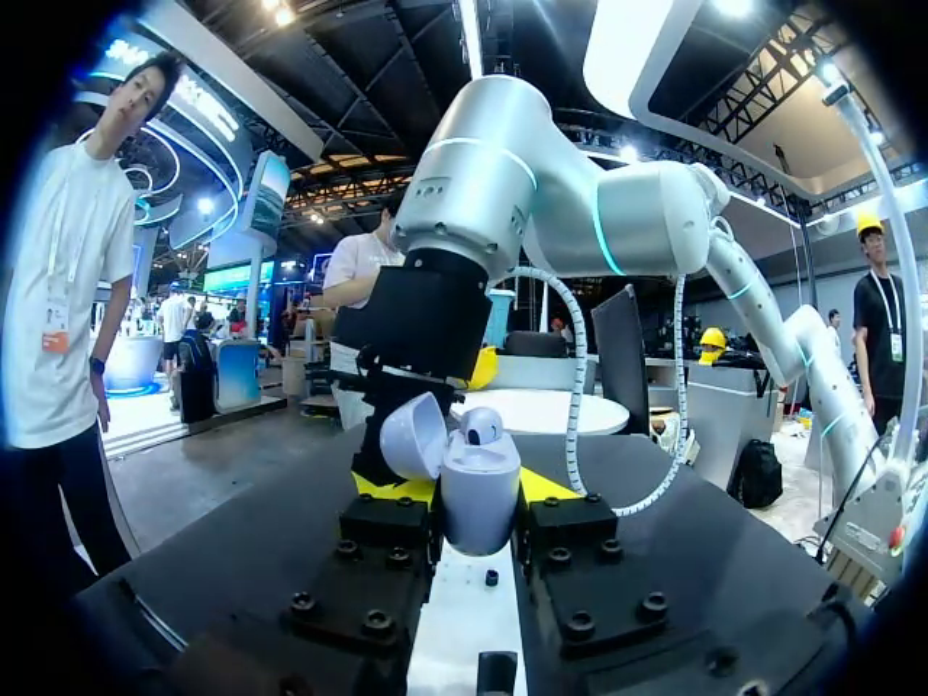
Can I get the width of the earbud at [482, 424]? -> Approximately 1.4 cm
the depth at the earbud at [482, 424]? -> Approximately 9.9 cm
